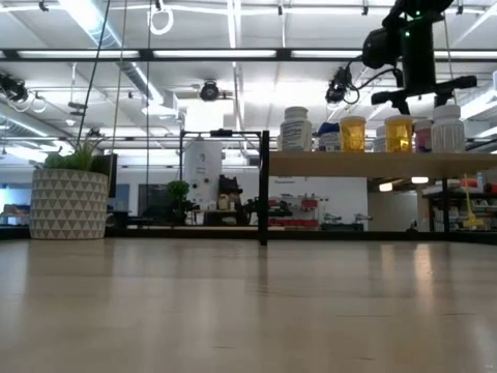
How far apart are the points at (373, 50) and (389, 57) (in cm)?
3.6
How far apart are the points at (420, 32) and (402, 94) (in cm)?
11.1
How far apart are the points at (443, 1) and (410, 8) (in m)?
0.054
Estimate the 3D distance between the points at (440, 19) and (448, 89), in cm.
12.6
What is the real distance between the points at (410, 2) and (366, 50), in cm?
11.5
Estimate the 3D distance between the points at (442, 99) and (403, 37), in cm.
13.8
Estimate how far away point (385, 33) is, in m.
0.670
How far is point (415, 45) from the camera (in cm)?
62.2
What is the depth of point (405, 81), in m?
0.658
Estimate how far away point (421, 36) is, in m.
0.615
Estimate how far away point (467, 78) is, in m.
0.605
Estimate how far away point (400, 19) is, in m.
0.647
